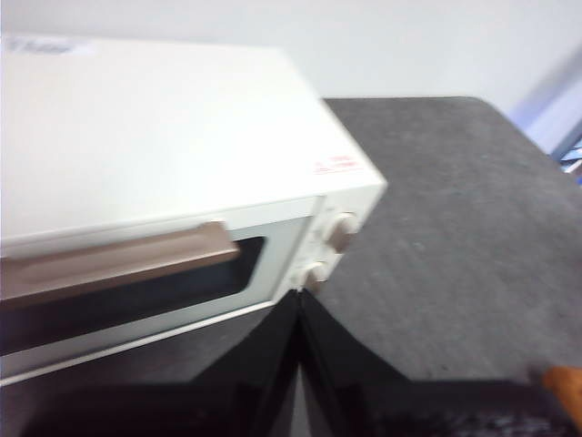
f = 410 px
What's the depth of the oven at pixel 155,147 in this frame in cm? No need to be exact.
about 29 centimeters
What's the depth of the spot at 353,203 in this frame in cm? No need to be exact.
about 34 centimeters
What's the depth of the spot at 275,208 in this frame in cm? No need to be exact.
about 30 centimeters
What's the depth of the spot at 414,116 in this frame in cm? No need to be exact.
about 88 centimeters
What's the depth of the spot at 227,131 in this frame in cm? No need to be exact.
about 32 centimeters
